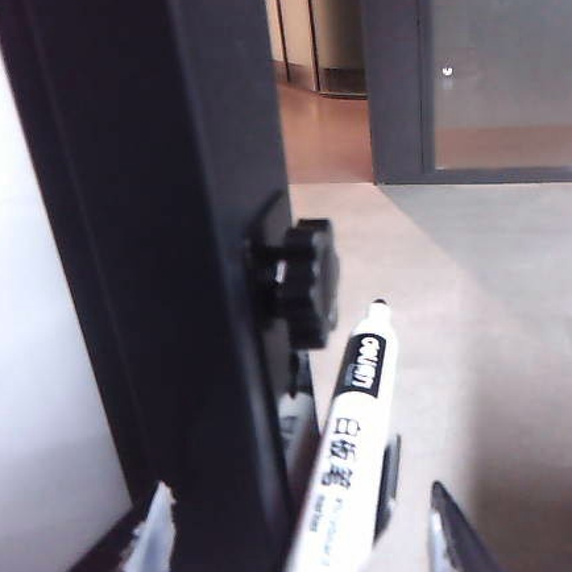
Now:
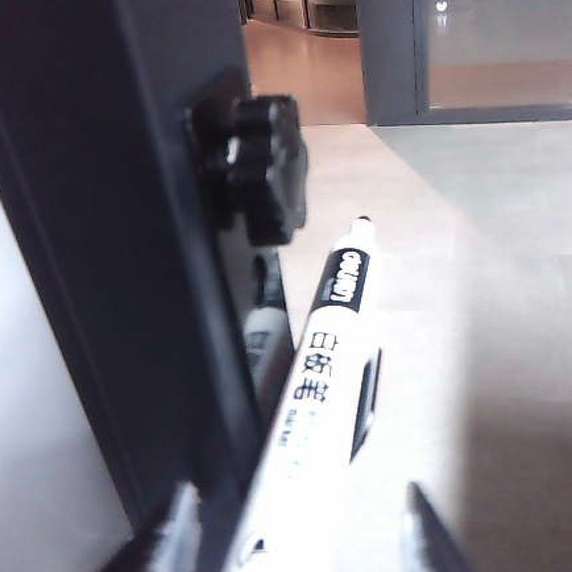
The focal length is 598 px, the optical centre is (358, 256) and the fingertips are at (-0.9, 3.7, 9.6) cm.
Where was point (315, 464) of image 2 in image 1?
[343, 549]
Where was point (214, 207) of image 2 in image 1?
[261, 314]
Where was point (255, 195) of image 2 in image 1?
[298, 309]
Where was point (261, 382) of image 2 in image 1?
[292, 467]
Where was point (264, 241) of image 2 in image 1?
[303, 346]
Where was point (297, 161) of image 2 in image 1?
[332, 278]
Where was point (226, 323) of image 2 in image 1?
[266, 414]
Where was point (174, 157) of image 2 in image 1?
[235, 277]
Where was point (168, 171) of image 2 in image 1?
[229, 289]
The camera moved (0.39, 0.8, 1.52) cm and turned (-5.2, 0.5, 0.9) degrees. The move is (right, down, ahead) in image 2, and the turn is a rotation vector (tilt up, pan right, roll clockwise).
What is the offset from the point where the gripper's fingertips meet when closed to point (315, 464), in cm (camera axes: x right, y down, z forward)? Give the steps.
Same point in image 1: (343, 549)
Lens distortion: small
Without the rotation = (343, 549) rotated by (5.2, -0.5, -0.9) degrees = (342, 485)
Parallax in x = 342 - 315 = 27 px
Pixels from centre = 342 - 358 = -16 px
Depth = (focal length * move right - pixels from centre * move ahead) / parallax = (598 * 0.39 - (-16) * 1.52) / 27 = (233.22 - (-24.32)) / 27 = 257.54 / 27 = 9.5 cm
Right of the camera = (x - centre x) * depth / focal length = (315 - 358) * 9.5 / 598 = -0.7 cm
Down from the camera = (y - centre y) * depth / focal length = (464 - 256) * 9.5 / 598 = 3.3 cm
Offset = (right, down, depth) - fingertips = (-0.7, 3.3, 9.5) - (-0.9, 3.7, 9.6) = (0.2, -0.4, -0.1) cm
Between the fingers? yes
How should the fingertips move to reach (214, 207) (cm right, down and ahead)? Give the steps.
Same point in image 1: (261, 314)
Lens distortion: small
Without the rotation = (261, 314) rotated by (5.2, -0.5, -0.9) degrees = (257, 261)
Parallax in y = 261 - 207 = 54 px
Pixels from centre = 261 - 256 = 5 px
Depth = (focal length * move down - pixels from centre * move ahead) / parallax = (598 * 0.8 - 5 * 1.52) / 54 = (478.4 - 7.6) / 54 = 470.8 / 54 = 8.7 cm
Right of the camera = (x - centre x) * depth / focal length = (214 - 358) * 8.7 / 598 = -2.1 cm
Down from the camera = (y - centre y) * depth / focal length = (207 - 256) * 8.7 / 598 = -0.7 cm
Offset = (right, down, depth) - fingertips = (-2.1, -0.7, 8.7) - (-0.9, 3.7, 9.6) = (-1.2, -4.4, -0.9) cm
Between the fingers? no
